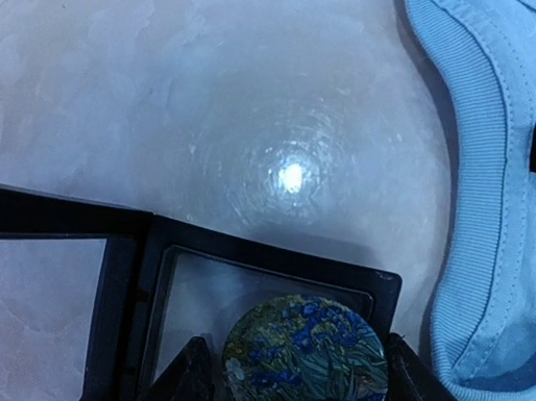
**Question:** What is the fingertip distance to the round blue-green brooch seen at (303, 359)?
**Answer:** About 2.1 cm

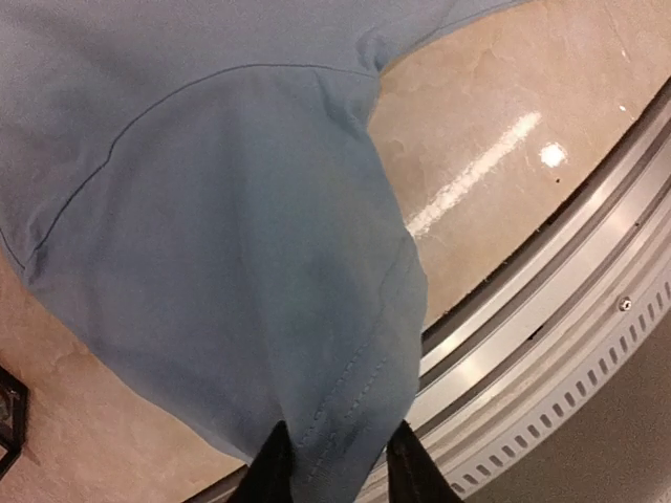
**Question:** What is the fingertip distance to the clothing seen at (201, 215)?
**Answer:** About 10.8 cm

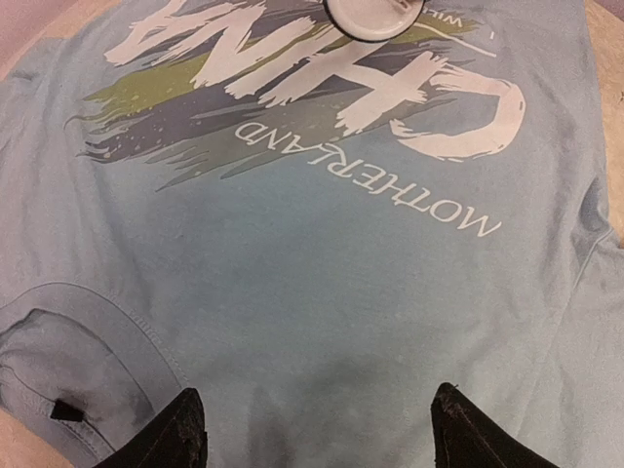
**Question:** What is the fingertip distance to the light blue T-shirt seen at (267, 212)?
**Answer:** About 10.1 cm

